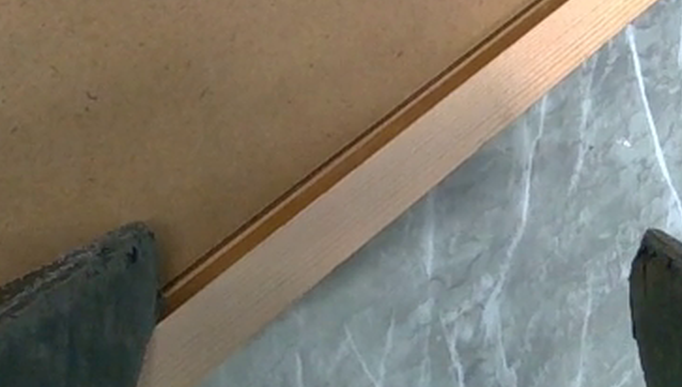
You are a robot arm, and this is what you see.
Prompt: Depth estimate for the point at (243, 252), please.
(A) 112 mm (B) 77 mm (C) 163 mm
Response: (C) 163 mm

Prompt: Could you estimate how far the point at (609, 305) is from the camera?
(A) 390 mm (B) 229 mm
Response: (B) 229 mm

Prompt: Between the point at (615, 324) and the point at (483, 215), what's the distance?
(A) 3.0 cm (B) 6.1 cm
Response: (B) 6.1 cm

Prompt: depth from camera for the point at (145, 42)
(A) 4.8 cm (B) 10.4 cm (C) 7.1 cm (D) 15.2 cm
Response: (D) 15.2 cm

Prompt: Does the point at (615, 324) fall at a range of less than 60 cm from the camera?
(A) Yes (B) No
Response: (A) Yes

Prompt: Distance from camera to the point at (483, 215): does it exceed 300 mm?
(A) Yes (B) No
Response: (B) No

